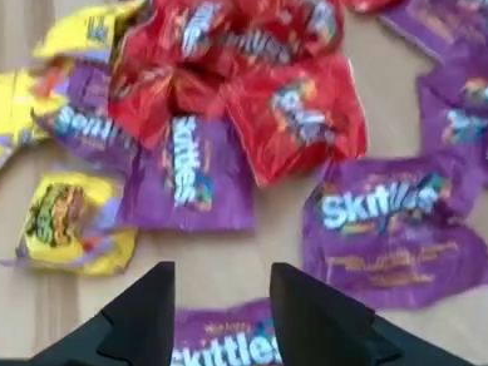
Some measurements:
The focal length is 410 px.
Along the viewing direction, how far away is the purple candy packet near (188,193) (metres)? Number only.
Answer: 0.208
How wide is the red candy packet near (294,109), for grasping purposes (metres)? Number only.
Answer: 0.064
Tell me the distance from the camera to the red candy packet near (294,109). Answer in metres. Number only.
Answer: 0.212
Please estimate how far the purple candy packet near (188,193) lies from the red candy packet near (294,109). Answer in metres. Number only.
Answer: 0.070
